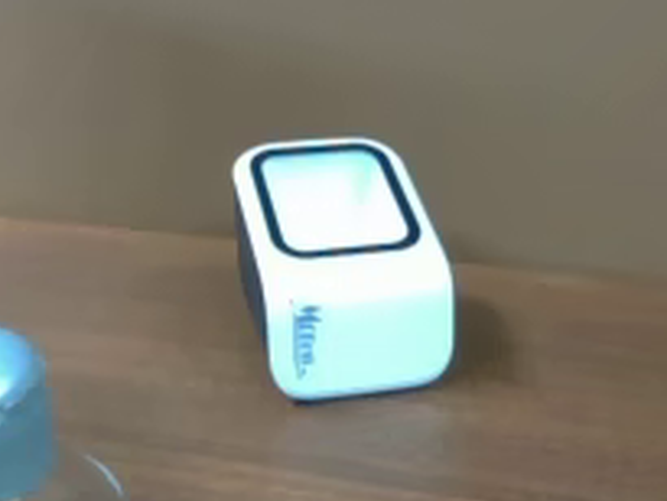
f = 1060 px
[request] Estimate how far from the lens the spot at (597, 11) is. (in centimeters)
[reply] 56.5 centimeters
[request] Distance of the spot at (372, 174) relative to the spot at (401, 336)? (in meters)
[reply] 0.095 meters
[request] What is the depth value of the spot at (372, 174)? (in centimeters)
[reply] 54.4 centimeters
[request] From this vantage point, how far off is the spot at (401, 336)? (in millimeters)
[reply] 492 millimeters
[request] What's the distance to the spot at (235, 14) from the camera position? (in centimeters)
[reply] 61.3 centimeters
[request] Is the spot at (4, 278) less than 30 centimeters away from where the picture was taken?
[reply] No
